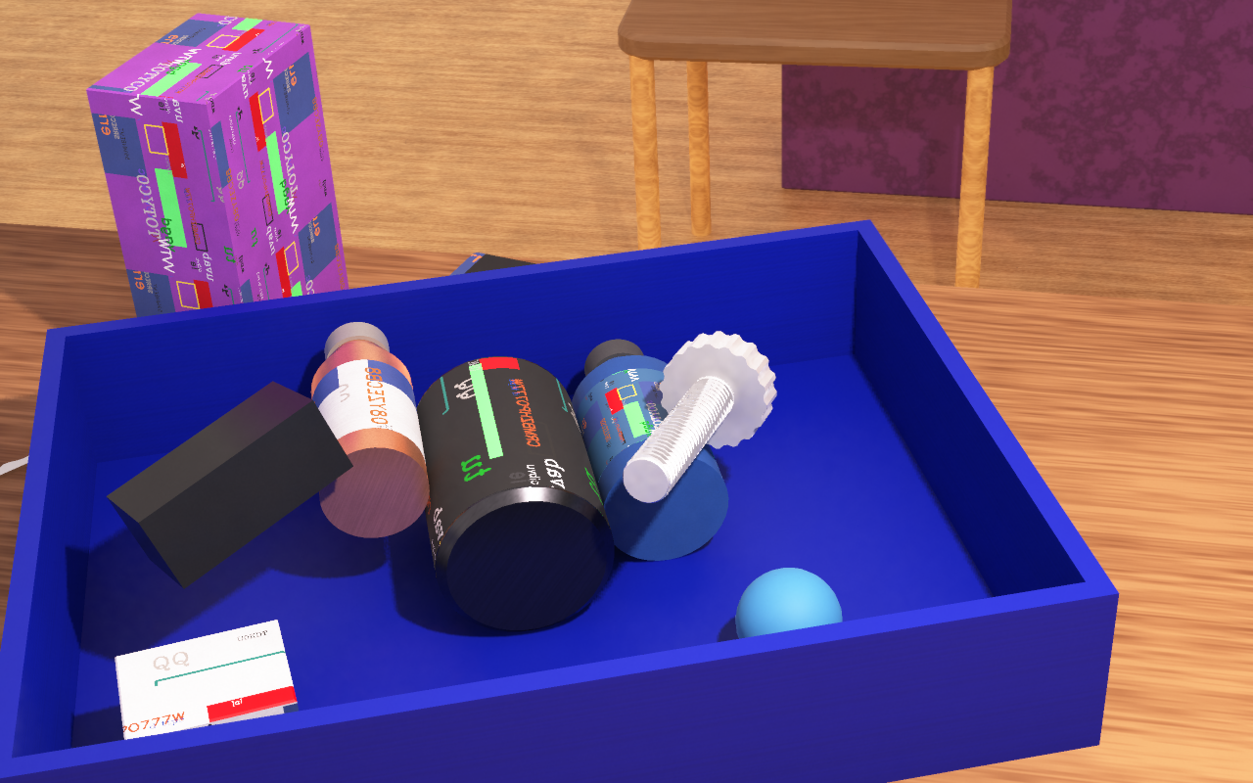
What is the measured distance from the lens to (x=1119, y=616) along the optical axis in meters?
0.763

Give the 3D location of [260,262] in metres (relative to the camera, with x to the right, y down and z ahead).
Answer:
(-0.179, -0.063, 0.894)

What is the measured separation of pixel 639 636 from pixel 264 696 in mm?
165

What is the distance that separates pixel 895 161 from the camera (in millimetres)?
2657

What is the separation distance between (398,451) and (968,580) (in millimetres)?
249

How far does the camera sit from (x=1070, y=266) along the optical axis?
248.9 centimetres

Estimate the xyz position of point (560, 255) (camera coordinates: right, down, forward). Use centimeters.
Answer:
(-9.3, -19.2, 258.1)

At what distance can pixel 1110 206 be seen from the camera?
2.622m

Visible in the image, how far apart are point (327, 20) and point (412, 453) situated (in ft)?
9.052

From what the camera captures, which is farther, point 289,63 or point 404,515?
point 289,63

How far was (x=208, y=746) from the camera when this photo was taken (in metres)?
0.617

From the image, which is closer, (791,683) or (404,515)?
(791,683)

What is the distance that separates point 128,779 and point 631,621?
0.231 m

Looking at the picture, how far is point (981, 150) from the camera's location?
204.8 centimetres

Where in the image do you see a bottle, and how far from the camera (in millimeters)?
[617,434], 797 millimeters

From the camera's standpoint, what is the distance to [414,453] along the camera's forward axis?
2.488 feet

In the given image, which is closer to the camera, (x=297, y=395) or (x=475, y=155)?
(x=297, y=395)

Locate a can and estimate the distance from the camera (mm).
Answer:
(511, 496), 727 mm

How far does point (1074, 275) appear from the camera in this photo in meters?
2.469
